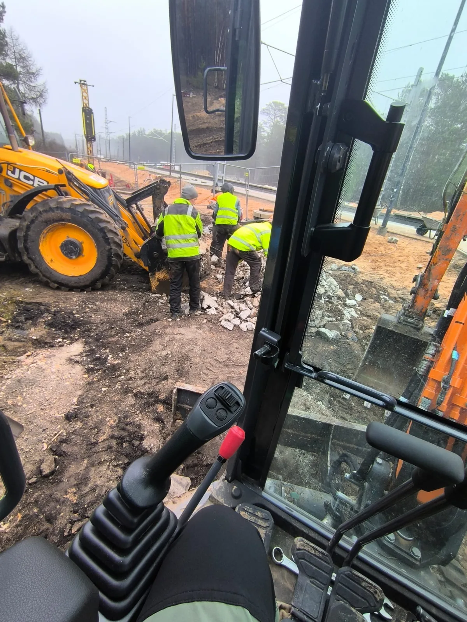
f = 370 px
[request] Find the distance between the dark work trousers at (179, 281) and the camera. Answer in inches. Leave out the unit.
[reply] 190.6
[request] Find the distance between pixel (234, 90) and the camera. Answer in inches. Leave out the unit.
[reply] 54.8
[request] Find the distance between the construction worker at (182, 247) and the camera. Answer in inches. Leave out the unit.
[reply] 185.8
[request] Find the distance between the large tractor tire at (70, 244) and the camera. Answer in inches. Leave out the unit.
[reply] 193.3
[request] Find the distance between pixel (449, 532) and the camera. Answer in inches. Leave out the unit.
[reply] 65.9
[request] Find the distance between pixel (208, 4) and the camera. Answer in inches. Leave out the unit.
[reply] 52.4
